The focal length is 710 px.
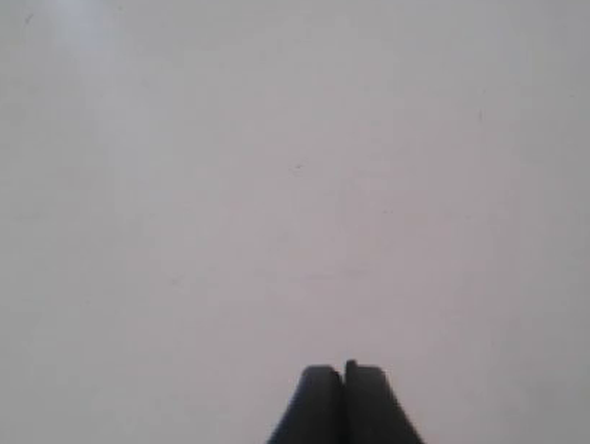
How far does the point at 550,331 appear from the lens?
24.3 cm

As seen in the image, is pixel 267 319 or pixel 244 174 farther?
pixel 244 174

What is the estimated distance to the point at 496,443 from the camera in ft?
0.72

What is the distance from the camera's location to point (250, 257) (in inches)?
11.39

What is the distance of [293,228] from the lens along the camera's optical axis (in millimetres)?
296

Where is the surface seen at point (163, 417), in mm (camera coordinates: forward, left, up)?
(247, 45, -67)

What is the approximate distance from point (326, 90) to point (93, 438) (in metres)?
0.20

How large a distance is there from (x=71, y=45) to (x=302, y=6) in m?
0.14

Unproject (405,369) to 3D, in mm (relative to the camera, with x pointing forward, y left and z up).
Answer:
(243, -38, -50)

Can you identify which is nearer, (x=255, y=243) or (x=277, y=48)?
(x=255, y=243)

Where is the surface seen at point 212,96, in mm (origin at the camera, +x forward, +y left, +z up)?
(370, 42, 64)

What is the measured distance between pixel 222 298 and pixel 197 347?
0.075 feet

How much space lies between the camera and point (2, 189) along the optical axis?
0.35 meters

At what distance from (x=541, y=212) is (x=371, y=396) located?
0.656 ft

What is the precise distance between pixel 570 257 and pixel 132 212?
184mm

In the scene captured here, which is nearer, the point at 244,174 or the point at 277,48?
the point at 244,174

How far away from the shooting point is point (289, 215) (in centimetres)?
30.2

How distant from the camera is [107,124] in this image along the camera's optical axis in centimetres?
36.8

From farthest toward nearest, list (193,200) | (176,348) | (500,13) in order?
1. (500,13)
2. (193,200)
3. (176,348)

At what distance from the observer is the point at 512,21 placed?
1.211 ft

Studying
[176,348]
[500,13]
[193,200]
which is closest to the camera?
[176,348]

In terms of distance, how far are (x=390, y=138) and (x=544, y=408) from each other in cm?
14.4

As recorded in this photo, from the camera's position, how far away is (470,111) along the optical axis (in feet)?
1.07
